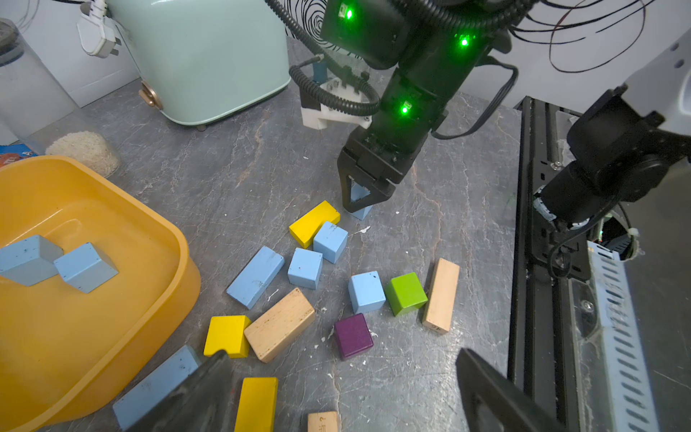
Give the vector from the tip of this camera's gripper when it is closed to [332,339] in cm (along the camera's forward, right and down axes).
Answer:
(15.1, -1.2, 6.6)

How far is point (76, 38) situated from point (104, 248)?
1.269 ft

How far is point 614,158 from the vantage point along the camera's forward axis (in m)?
0.247

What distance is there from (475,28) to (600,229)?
1.186ft

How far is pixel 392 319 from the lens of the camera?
26.0 cm

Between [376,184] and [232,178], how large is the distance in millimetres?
218

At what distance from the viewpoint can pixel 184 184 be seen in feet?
1.104

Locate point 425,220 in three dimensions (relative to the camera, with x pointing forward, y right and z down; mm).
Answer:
(335, 113, 4)

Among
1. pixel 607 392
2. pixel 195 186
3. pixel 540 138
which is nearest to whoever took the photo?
pixel 607 392

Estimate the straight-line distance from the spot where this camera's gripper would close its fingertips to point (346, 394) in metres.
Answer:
0.161

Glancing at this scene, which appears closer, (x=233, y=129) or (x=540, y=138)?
(x=233, y=129)

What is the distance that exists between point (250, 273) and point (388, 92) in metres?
0.219

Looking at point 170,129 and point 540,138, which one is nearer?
point 170,129

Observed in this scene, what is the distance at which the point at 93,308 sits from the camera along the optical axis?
240 millimetres

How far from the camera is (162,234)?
253 millimetres

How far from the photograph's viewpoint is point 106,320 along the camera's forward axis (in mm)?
235

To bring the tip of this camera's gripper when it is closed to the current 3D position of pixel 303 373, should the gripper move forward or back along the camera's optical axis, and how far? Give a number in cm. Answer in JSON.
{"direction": "forward", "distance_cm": 13.2}

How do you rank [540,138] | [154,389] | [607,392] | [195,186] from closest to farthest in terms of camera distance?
[154,389] < [607,392] < [195,186] < [540,138]

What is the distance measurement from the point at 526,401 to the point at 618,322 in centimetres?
33.6

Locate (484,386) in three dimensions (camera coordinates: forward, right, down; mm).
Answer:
(75, 44, 49)

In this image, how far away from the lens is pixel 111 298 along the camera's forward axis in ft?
0.808

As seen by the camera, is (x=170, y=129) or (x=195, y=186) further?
(x=170, y=129)

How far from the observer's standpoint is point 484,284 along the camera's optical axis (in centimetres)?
29.0

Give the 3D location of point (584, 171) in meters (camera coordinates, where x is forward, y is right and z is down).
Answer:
(0.297, 0.297, -0.054)

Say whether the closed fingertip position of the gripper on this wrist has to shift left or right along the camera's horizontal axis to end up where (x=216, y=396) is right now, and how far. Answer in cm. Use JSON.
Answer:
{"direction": "left", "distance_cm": 4.4}

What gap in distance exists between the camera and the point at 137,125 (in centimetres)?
39.4

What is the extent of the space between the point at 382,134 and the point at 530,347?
0.854 feet
